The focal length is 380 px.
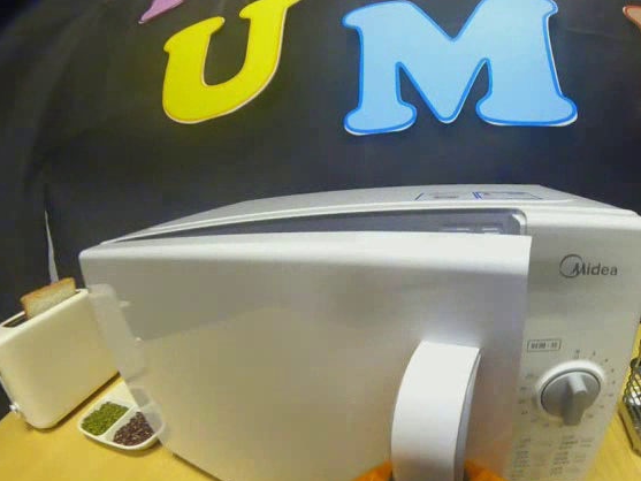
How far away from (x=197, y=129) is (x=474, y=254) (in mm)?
699

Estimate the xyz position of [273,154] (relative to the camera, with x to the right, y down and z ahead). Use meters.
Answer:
(-0.089, -0.172, 0.647)

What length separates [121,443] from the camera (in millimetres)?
343

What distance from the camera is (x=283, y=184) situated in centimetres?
65.1

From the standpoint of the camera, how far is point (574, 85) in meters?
0.43

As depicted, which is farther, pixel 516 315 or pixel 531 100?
pixel 531 100

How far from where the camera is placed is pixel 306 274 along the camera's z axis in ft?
0.42

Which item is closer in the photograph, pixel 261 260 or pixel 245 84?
pixel 261 260

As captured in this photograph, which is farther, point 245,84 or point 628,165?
point 245,84

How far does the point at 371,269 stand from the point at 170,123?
73.2 centimetres

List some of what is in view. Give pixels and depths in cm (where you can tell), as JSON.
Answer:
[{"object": "small divided dish", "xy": [115, 418], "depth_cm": 40.1}, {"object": "white toaster", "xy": [45, 360]}, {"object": "white microwave", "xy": [580, 290], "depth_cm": 15.1}]

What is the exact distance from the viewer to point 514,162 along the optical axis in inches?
19.55

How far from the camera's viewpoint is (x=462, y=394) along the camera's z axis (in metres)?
0.09

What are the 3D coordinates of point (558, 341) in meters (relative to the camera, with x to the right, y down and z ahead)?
(0.122, 0.057, 0.160)

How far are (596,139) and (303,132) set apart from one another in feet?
1.51

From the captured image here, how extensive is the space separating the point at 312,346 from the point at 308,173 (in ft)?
1.73

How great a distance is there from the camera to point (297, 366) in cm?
14.3

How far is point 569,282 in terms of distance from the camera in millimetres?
152
